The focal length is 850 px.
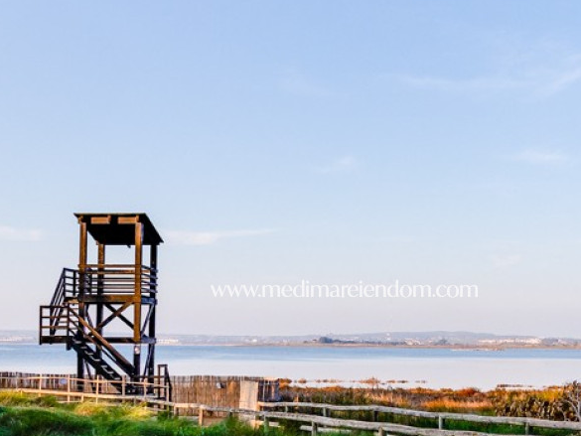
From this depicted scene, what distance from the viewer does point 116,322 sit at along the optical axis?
89.8 feet

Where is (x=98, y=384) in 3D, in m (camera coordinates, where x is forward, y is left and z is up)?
(25.85, 5.75, -5.17)

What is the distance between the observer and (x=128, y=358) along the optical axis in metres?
27.7

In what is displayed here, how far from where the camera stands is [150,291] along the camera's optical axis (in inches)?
1076

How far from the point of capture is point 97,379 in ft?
84.6

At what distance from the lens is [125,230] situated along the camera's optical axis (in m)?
27.8

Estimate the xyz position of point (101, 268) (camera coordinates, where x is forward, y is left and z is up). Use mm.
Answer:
(26681, 5766, -1683)

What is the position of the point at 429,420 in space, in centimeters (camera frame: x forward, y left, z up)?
(1440, -246, -357)

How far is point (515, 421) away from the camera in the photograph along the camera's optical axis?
10354 mm

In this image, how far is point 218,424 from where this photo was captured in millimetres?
14884

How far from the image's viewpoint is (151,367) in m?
28.6

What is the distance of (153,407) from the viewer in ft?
72.2
